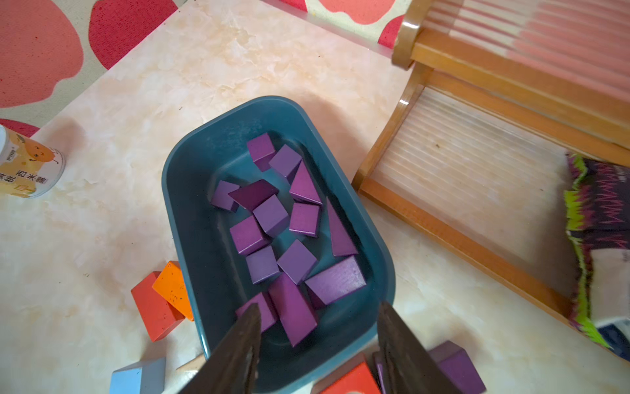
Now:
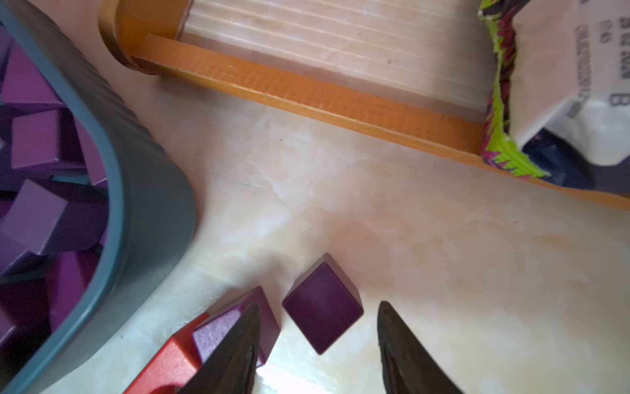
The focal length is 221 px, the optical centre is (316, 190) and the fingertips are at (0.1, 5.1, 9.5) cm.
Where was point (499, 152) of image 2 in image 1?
[583, 325]
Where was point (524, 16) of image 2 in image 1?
[599, 255]
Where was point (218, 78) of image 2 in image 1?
[410, 218]
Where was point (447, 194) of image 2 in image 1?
[535, 330]
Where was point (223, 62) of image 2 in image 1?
[411, 208]
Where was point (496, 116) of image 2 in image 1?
[581, 304]
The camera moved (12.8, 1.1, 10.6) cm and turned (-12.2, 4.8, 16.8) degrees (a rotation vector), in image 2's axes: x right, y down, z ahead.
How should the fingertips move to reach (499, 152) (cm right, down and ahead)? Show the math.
Match in image 1: (583, 325)
Lens distortion: small
Without the rotation = (583, 325) rotated by (12.2, -4.8, -16.8) degrees = (544, 193)
Parallax in x = 544 - 499 = 45 px
Pixels from centre = 544 - 316 = 228 px
Depth = (focal length * move right - pixels from centre * move ahead) / parallax = (221 * 12.8 - 228 * 10.6) / 45 = (2828.8 - 2416.8) / 45 = 412 / 45 = 9.2 cm
Right of the camera = (x - centre x) * depth / focal length = (499 - 316) * 9.2 / 221 = 7.6 cm
Down from the camera = (y - centre y) * depth / focal length = (152 - 190) * 9.2 / 221 = -1.6 cm
Offset = (right, down, depth) - fingertips = (7.6, -1.6, 9.2) - (0.1, 5.1, 9.5) = (7.5, -6.7, -0.3) cm
Would closing now pinch that exact spot? no
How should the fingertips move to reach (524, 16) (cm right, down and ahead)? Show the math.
Match in image 1: (599, 255)
Lens distortion: small, but non-square pixels can throw off triangulation
Depth ≈ 9.4 cm
Right of the camera ≈ 9.0 cm
Down from the camera ≈ -6.9 cm
Offset = (right, down, depth) - fingertips = (9.0, -6.9, 9.4) - (0.1, 5.1, 9.5) = (8.9, -12.0, -0.1) cm
Would closing now pinch that exact spot? no
